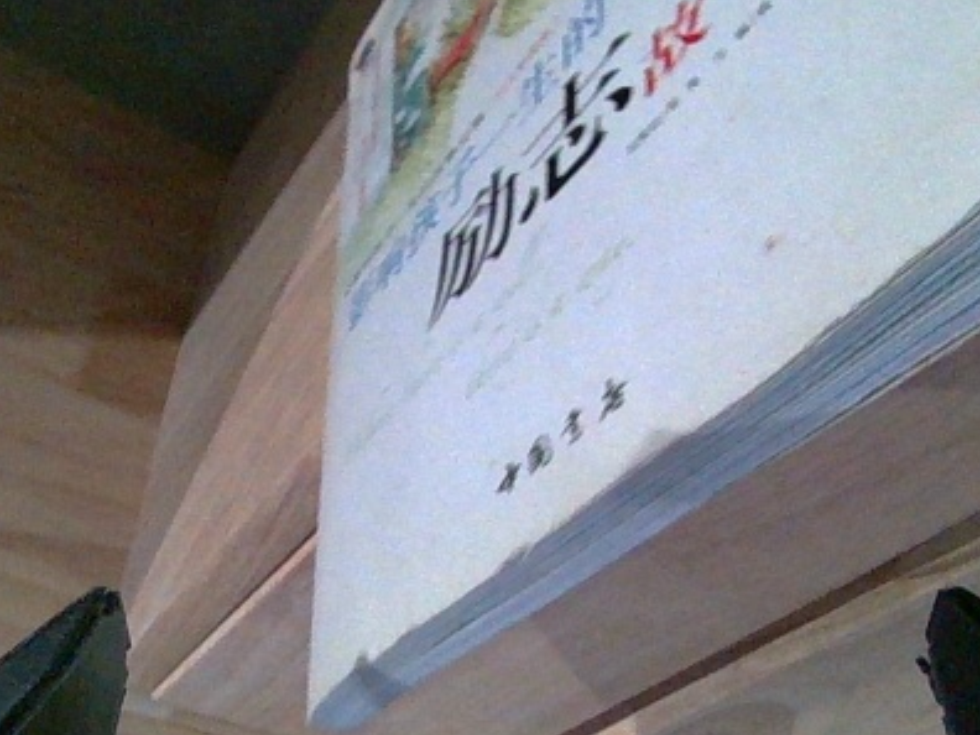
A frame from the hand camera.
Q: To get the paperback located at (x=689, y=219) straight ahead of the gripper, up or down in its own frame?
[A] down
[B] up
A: B
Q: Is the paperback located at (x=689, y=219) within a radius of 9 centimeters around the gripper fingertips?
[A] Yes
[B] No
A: A
